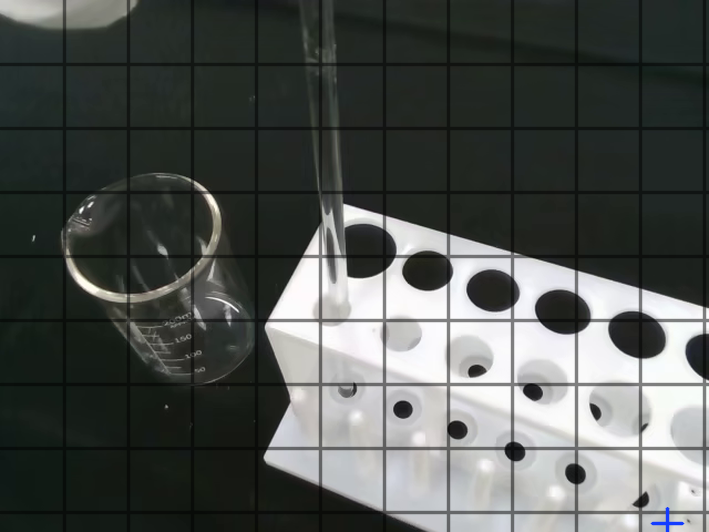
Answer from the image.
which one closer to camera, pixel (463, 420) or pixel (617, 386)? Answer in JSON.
{"result": "pixel (617, 386)"}

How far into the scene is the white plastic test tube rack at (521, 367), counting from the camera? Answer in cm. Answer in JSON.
{"result_cm": 25.8}

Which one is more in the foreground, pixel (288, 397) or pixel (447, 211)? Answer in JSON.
{"result": "pixel (288, 397)"}

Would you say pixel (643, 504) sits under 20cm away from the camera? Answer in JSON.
{"result": false}

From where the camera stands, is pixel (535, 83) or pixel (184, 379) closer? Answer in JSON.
{"result": "pixel (184, 379)"}

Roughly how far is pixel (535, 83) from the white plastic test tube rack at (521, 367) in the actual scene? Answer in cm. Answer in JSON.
{"result_cm": 27.3}

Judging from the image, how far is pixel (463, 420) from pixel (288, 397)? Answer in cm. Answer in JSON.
{"result_cm": 9.0}

